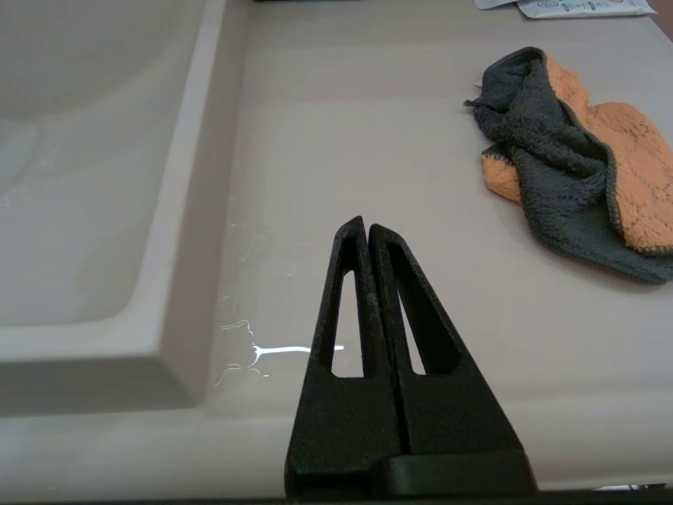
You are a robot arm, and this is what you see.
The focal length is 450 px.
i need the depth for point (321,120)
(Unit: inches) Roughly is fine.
13 inches
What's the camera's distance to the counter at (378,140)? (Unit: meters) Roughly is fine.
0.31 meters
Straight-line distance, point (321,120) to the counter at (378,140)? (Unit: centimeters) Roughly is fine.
5 centimeters
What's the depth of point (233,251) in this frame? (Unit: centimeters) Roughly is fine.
27 centimeters
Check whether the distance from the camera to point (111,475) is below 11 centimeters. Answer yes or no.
No
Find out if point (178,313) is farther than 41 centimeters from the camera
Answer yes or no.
No
